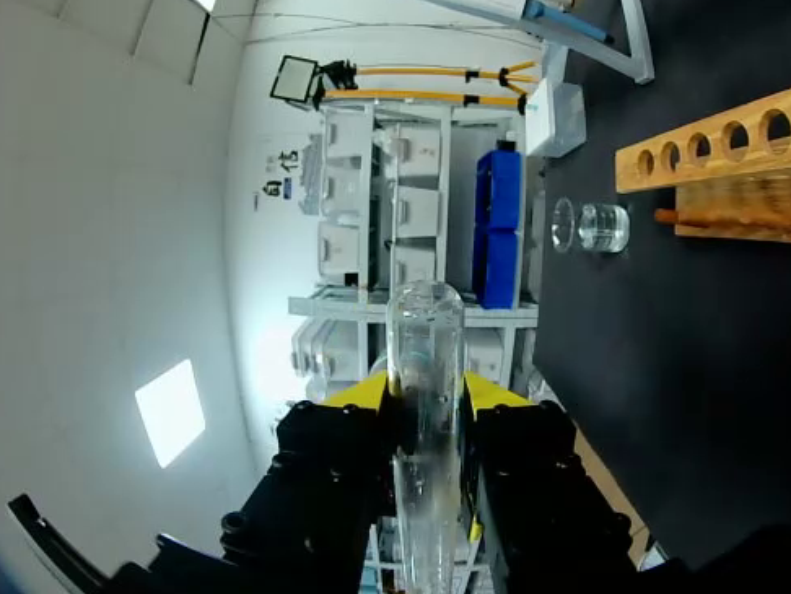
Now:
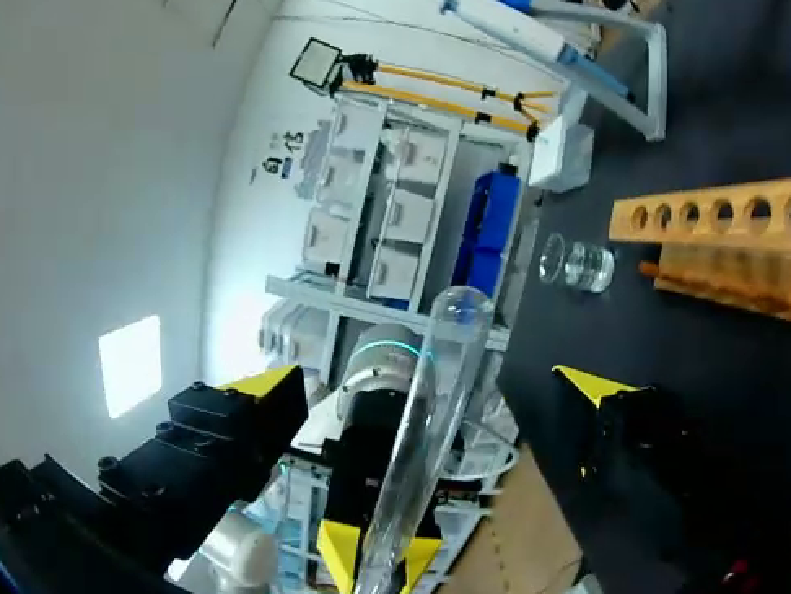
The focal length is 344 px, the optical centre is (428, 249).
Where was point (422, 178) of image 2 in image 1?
[422, 171]
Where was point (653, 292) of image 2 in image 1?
[675, 240]
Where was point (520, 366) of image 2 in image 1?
[553, 342]
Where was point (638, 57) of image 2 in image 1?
[610, 1]
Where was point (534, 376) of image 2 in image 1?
[569, 350]
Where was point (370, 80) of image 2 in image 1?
[352, 85]
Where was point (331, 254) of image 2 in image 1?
[347, 264]
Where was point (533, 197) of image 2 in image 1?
[536, 169]
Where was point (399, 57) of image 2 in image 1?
[376, 58]
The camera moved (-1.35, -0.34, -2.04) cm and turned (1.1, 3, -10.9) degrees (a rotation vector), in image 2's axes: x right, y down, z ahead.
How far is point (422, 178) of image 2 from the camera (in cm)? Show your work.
In image 1: (422, 171)
Lens distortion: small
With the camera's turn undone = (422, 171) rotated by (-1.1, -3, 10.9) degrees = (418, 176)
Disparity in x = 418 - 422 = -4 px, too small to triangulate
Depth ≈ 178.2 cm
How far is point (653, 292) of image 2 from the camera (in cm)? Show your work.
In image 1: (675, 240)
Lens distortion: too large to triangulate
Depth ≈ 30.6 cm
